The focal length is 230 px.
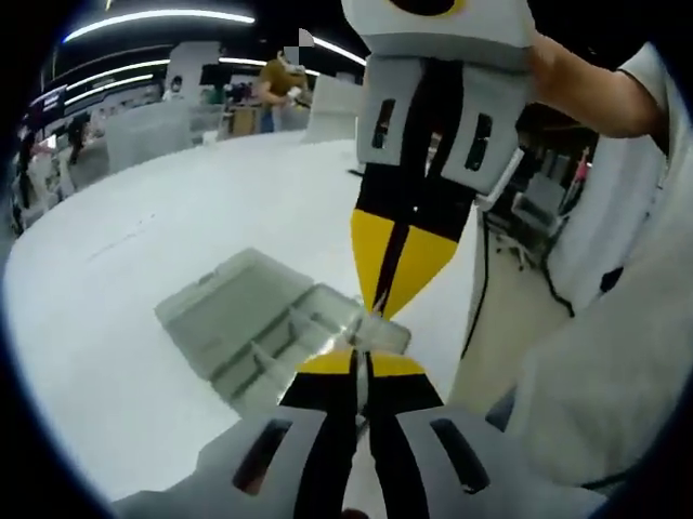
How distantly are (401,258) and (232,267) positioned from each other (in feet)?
0.837

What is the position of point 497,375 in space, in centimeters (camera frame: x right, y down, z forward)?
(85.1, 75.5, 104.7)

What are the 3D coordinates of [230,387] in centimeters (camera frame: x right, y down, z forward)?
(-11.5, 12.4, 15.8)

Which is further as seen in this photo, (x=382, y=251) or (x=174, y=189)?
(x=174, y=189)

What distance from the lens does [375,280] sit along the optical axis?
102mm

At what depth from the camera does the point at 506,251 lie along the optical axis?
2.436 m

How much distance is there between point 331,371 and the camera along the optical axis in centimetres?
8.4

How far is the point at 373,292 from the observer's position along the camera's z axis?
10.4 cm

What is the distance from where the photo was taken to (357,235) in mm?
103

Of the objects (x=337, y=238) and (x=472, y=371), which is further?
(x=472, y=371)

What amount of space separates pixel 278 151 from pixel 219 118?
2.114m

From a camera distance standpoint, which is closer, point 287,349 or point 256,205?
point 287,349

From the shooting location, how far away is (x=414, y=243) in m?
0.090

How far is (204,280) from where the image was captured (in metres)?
0.234

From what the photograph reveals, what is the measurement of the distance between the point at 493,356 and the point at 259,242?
1487 millimetres

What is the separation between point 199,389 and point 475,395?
129.2cm

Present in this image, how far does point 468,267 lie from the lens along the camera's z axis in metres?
0.431

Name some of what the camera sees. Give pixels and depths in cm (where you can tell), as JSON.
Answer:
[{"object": "white table", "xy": [162, 216], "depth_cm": 35.1}, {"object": "small clear divider", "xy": [374, 333]}]
